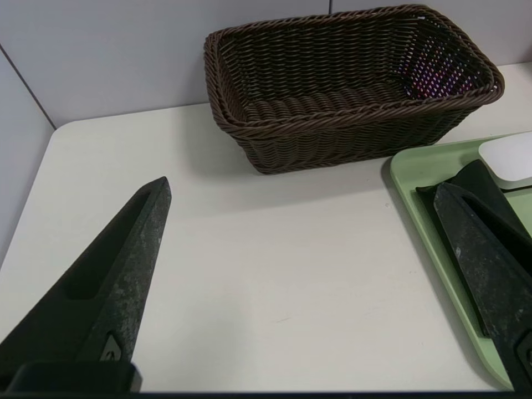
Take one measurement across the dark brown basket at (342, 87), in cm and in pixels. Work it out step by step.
Actual span ≈ 29.6 cm
Edges: (210, 105), (494, 66)
Span in pixels = √((494 - 210)² + (105 - 66)²) = 287 px
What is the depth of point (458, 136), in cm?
45.4
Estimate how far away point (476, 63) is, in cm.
38.1
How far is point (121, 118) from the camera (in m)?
0.512
